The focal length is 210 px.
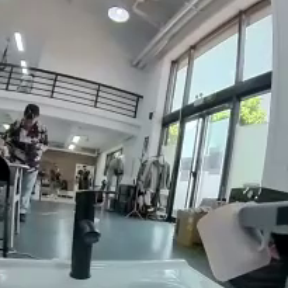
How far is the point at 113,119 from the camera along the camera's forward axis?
6.236 metres

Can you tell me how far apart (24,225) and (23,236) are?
20.91 inches

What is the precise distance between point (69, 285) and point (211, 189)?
3554 mm

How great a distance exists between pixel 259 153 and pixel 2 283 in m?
3.291

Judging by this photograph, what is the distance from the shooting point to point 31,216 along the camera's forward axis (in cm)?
302.7

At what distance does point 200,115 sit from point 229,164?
4.671 ft

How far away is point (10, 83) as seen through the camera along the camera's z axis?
540.5 cm

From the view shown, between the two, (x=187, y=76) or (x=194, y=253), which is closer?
(x=194, y=253)

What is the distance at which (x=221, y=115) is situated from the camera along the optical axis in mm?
3901

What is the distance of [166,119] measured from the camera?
558.7cm

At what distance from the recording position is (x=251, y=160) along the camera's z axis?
3.025 m

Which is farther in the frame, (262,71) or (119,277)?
(262,71)

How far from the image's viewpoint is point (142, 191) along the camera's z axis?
4698mm

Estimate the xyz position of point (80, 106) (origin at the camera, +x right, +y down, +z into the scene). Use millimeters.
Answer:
(-1680, -1060, 5886)

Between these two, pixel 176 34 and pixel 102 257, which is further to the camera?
pixel 176 34

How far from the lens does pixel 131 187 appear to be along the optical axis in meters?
5.223

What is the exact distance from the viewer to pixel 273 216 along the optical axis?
187 mm

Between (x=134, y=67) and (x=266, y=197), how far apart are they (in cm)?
616.5

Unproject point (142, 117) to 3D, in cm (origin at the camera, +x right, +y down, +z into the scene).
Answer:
(-4.1, -77.1, 637.2)

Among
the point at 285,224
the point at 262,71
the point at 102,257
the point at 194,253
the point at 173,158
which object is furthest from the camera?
the point at 173,158

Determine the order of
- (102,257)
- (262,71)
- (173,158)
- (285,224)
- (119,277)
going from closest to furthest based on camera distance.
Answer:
1. (285,224)
2. (119,277)
3. (102,257)
4. (262,71)
5. (173,158)

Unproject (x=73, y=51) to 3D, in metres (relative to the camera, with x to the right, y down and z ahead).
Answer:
(-1.957, -2.713, 6.165)

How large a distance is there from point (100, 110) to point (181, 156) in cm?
274.5
